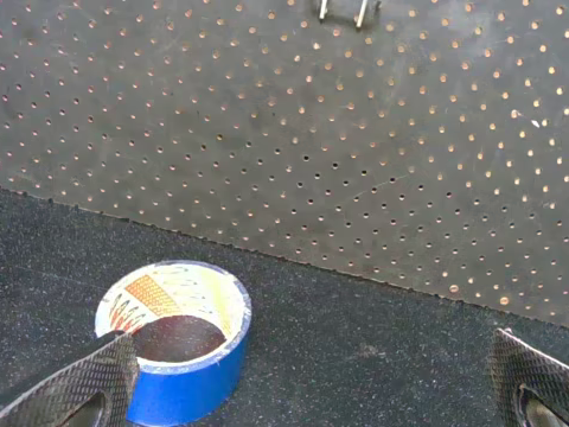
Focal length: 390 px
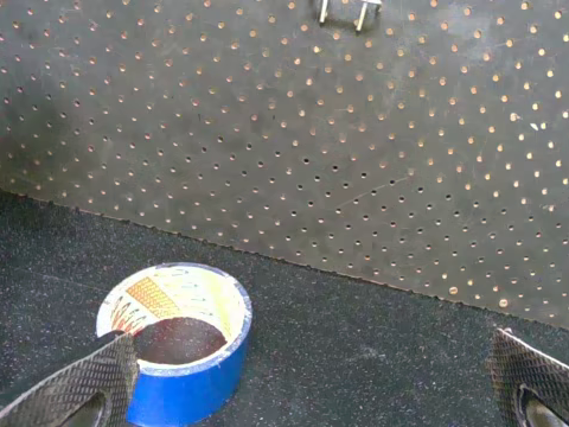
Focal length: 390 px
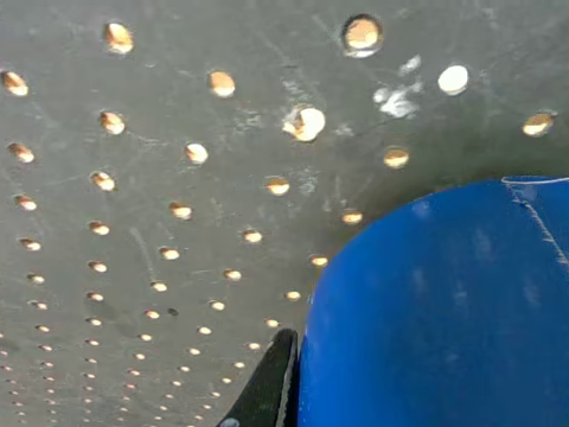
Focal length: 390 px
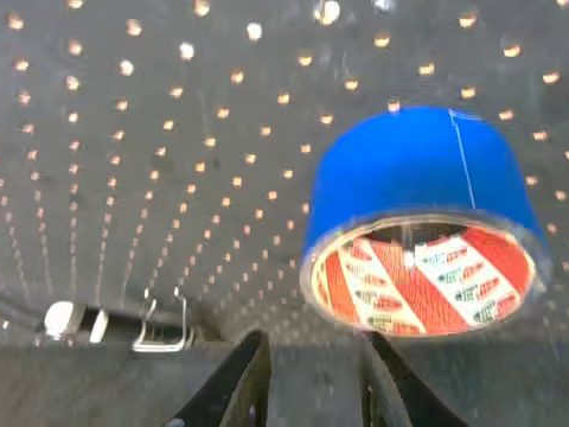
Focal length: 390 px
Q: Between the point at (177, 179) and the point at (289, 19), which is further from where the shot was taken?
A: The point at (177, 179) is deeper.
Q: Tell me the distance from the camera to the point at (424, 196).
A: Its depth is about 11.0 cm.
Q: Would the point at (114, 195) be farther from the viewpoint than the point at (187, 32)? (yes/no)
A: Yes
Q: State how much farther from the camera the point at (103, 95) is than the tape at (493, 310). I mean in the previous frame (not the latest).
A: By about 2.4 cm.
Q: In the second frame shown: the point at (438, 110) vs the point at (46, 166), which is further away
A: Probably the point at (46, 166).
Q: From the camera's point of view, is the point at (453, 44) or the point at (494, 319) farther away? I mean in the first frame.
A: The point at (494, 319) is more distant.
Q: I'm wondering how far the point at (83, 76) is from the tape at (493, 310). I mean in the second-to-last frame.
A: 7.8 cm
